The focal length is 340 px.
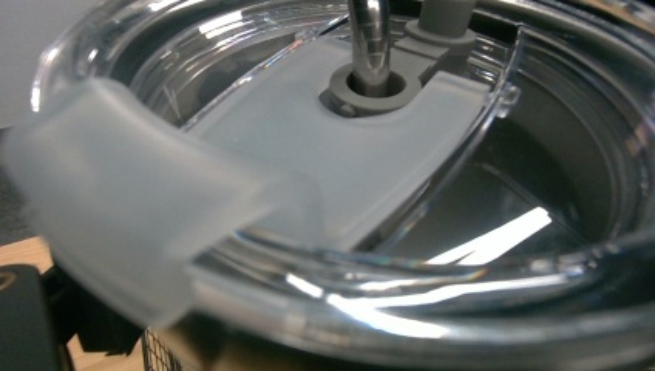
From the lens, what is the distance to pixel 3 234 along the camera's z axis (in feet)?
3.520

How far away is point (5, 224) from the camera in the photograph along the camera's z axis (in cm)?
109.7

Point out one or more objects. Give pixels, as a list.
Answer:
- steel straw (368,39)
- clear lid (433,232)

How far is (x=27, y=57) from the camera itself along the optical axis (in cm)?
127.4
